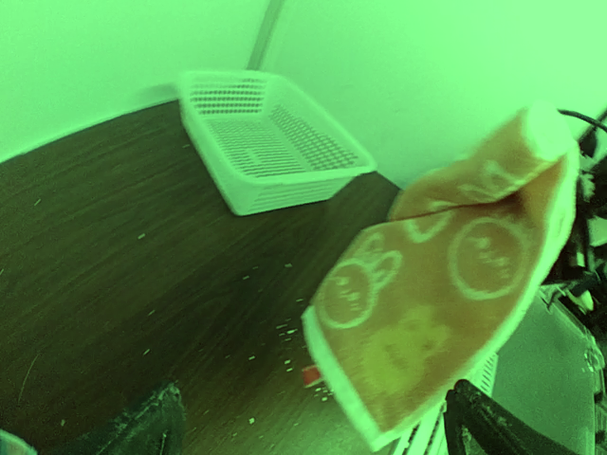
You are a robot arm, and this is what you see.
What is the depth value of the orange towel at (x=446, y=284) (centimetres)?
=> 17 centimeters
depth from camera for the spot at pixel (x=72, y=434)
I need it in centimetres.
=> 20 centimeters
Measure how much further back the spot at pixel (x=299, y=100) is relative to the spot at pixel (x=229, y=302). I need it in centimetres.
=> 26 centimeters
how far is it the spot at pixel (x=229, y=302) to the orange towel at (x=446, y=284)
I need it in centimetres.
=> 27 centimeters
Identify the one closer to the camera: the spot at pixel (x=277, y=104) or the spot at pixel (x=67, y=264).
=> the spot at pixel (x=67, y=264)
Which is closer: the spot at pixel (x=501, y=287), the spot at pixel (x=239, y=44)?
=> the spot at pixel (x=501, y=287)
